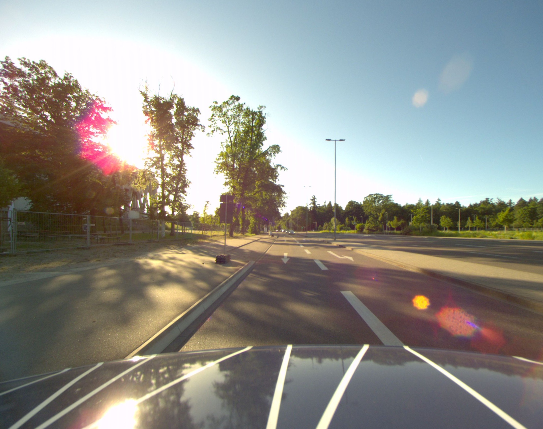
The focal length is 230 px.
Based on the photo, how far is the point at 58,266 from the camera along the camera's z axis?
9229 mm

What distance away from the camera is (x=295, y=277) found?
7.81m

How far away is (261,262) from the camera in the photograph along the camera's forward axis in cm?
1179

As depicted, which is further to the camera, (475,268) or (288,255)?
(288,255)

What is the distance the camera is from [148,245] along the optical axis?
1853cm

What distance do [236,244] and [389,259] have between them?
1545 centimetres

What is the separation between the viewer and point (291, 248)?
19.8 meters

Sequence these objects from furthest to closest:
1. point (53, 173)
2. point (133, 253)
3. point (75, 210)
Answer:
1. point (75, 210)
2. point (53, 173)
3. point (133, 253)

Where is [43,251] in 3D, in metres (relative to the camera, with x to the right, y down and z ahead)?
(-12.70, 2.13, 13.79)

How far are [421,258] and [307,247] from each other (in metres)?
10.1

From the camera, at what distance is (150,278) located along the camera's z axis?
23.7ft

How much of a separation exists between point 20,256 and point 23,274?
536 centimetres

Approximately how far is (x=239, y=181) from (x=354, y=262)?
3218 centimetres

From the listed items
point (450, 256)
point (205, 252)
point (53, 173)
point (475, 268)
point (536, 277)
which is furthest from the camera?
point (53, 173)

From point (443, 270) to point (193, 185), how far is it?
105ft

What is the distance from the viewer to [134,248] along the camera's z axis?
16.3m

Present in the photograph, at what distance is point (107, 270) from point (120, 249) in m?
7.21

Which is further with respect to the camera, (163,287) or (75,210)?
(75,210)

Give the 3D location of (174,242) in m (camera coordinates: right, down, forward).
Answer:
(-8.97, 2.72, 21.96)

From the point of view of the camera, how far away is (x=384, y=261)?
31.7 ft

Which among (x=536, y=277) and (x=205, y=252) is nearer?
(x=536, y=277)

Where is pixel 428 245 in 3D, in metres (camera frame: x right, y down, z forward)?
(13.28, 2.61, 17.77)

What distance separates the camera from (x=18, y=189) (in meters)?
15.2
